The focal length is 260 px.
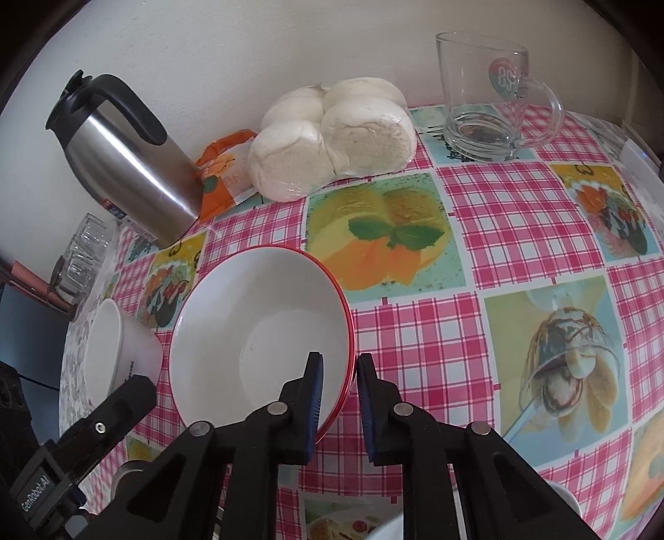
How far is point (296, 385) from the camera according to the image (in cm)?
9.4

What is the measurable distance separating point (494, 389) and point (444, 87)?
0.24 m

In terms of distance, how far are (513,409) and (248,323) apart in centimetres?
17.8

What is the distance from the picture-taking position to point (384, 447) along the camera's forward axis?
0.06 m

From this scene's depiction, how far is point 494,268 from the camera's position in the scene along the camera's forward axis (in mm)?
147

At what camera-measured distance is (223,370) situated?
0.16 m

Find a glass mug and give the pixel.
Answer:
(493,96)

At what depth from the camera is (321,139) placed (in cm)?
17.3

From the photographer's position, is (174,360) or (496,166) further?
(496,166)

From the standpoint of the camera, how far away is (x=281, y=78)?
0.788 ft

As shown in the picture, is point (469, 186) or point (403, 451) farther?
point (469, 186)

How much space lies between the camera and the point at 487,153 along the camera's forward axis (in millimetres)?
180

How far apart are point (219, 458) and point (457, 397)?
125 mm

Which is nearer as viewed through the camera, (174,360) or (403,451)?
(403,451)

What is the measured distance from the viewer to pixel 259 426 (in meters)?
0.07

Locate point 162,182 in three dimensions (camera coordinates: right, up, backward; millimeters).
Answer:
(-207, 131, -229)

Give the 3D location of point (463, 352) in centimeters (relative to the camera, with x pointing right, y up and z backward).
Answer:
(7.5, -3.5, -13.5)

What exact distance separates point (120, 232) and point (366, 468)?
0.61 meters
